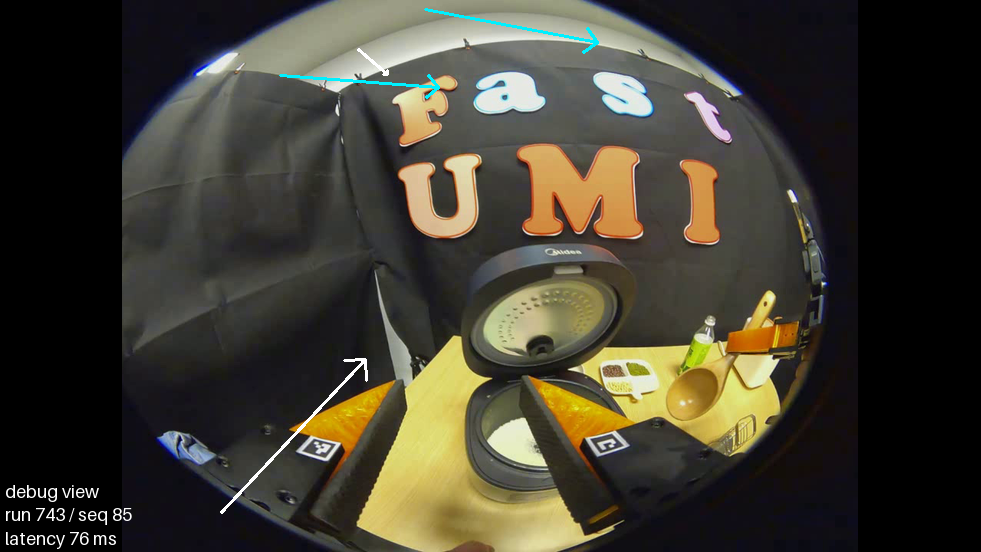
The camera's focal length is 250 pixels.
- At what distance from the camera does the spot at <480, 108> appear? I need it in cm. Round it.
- About 63 cm.
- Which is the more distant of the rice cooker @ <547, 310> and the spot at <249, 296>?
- The spot at <249, 296>.
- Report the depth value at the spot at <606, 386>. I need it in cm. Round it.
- About 50 cm.
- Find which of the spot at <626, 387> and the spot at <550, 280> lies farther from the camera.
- The spot at <626, 387>.
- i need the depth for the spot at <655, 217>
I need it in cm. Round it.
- About 57 cm.
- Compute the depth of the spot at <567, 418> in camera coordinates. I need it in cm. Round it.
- About 9 cm.
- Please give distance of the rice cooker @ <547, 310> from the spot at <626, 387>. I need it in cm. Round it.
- About 41 cm.
